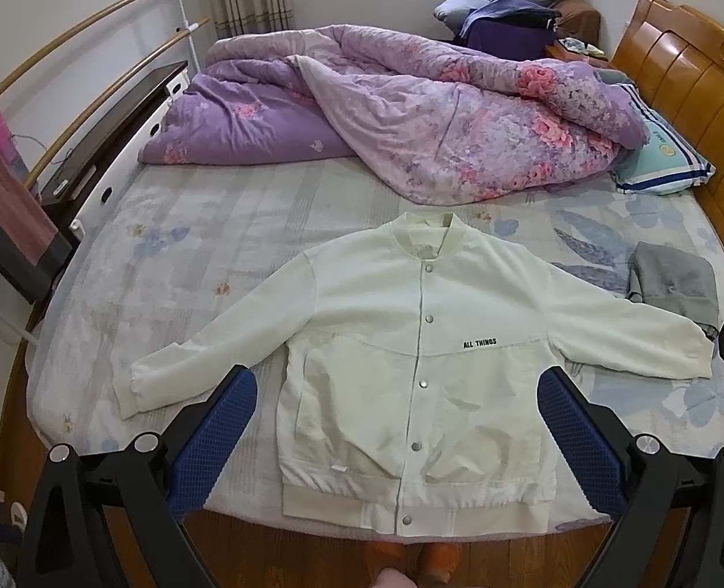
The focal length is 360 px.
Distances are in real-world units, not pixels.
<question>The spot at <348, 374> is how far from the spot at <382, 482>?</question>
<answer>about 199 millimeters</answer>
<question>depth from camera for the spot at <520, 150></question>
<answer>about 774 millimeters</answer>
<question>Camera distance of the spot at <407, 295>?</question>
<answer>about 704 millimeters</answer>
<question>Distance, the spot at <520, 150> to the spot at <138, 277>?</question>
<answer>about 1044 millimeters</answer>
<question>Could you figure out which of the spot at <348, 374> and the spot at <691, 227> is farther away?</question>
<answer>the spot at <691, 227></answer>
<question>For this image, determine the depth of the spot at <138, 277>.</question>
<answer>about 805 millimeters</answer>
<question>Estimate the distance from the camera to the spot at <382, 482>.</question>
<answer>about 506 millimeters</answer>
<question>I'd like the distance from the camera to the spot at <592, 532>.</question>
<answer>about 768 millimeters</answer>
